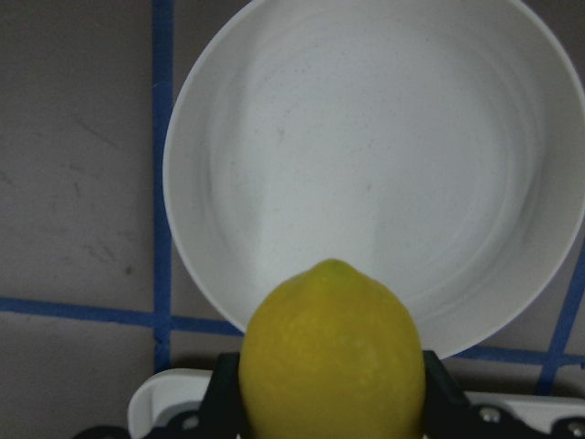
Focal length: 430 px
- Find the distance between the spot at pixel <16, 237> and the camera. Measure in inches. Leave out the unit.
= 9.4
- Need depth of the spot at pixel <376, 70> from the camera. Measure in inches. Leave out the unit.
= 8.0
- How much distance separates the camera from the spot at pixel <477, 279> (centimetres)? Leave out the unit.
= 23.3
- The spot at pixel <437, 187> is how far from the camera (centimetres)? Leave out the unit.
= 22.2
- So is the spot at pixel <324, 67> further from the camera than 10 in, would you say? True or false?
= false
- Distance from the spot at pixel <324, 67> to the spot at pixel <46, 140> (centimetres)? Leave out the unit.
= 14.8
